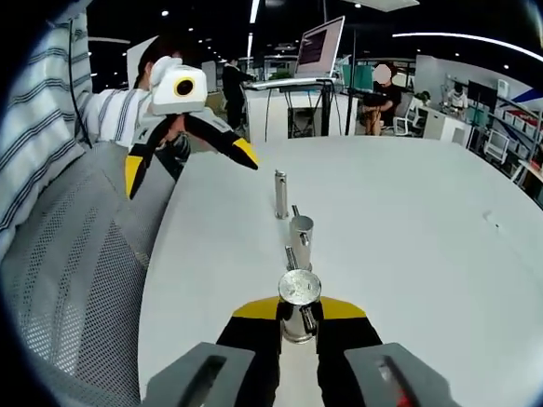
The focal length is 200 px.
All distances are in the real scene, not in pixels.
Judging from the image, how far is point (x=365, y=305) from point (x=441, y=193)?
312 mm

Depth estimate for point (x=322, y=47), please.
514 mm

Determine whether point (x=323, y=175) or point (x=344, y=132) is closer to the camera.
point (x=323, y=175)

